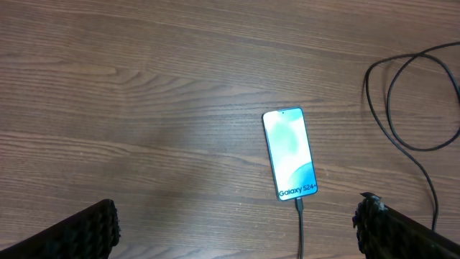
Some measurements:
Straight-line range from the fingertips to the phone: 13.3 inches.
